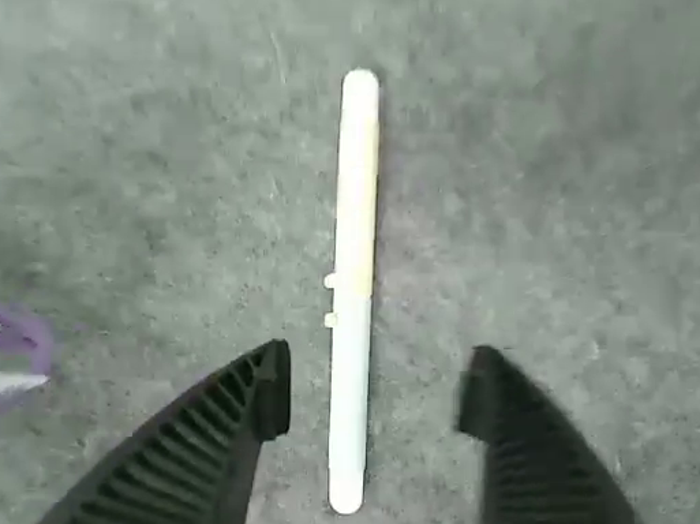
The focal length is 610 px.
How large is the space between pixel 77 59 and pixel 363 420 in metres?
0.160

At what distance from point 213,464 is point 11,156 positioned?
0.561 feet

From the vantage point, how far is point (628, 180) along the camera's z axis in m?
0.200

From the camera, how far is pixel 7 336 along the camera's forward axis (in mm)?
217

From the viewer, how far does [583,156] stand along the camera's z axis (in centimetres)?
20.2

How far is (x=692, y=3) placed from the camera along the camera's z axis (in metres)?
0.198

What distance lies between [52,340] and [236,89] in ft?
0.360

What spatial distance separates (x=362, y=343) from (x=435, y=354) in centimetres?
2.6

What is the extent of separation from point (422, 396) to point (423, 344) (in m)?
0.018

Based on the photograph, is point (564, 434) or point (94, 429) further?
point (94, 429)

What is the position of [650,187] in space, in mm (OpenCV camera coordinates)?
(96, -24, 199)

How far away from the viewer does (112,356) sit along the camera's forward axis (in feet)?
0.711

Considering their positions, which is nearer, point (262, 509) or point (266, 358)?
point (266, 358)

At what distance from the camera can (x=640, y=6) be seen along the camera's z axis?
7.85 inches

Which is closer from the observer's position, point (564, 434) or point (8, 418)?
point (564, 434)

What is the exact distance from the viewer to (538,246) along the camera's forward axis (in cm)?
20.4

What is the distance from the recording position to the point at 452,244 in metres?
0.207

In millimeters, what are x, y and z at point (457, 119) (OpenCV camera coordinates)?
(36, -48, 206)

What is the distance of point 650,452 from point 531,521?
5.50 inches

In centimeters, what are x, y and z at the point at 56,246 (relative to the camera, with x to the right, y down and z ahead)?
(-10.3, -0.6, 21.6)

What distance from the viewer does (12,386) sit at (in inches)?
8.68
